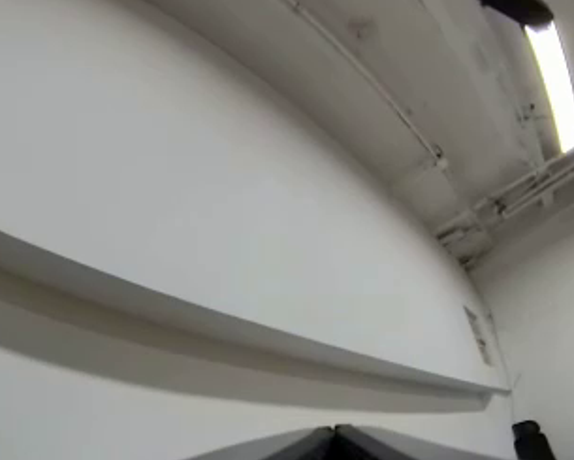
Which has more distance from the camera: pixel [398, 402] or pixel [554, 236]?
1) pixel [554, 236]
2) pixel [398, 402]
1)
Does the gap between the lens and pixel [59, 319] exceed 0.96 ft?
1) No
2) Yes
2)
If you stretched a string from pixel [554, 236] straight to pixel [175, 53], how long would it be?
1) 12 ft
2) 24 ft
1)
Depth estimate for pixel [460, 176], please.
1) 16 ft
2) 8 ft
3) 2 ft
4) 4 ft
2)
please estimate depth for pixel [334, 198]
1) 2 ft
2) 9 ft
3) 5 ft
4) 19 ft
3)
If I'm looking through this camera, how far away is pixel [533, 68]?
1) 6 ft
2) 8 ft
1)
